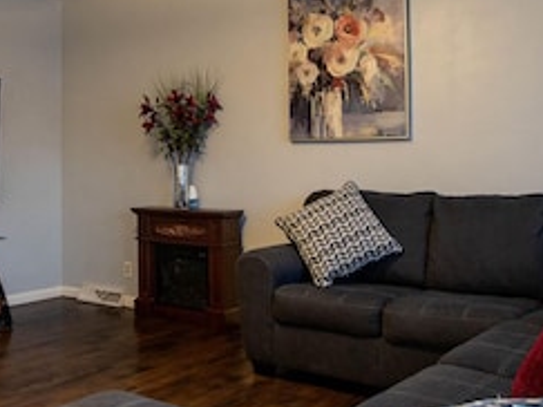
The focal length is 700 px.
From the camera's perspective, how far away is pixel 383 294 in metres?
3.61

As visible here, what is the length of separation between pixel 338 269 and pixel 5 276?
286 centimetres

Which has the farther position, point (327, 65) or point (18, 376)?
point (327, 65)

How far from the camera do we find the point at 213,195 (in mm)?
5109

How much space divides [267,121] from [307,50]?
561 mm

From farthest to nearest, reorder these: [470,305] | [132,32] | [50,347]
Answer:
[132,32] → [50,347] → [470,305]

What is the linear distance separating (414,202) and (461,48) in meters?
0.93

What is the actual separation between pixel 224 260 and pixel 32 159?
193cm

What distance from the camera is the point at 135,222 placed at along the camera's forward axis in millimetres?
5457

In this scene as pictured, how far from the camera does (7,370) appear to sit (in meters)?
3.71

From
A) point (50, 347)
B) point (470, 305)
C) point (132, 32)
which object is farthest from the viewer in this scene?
point (132, 32)

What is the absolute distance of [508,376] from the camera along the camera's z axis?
93.9 inches

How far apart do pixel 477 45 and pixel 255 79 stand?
1425 millimetres

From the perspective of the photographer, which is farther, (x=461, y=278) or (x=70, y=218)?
(x=70, y=218)

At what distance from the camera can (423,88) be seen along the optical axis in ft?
14.1

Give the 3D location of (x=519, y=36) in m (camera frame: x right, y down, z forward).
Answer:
(1.31, -0.91, 4.06)

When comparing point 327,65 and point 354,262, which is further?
point 327,65

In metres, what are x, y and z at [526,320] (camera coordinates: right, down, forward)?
(1.02, 0.47, 3.15)

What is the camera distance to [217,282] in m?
4.82

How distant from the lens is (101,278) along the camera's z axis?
5604 mm

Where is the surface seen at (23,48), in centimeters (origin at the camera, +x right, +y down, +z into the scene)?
(-200, -126, 537)

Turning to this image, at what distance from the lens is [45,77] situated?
5.60 metres

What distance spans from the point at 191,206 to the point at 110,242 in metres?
0.94
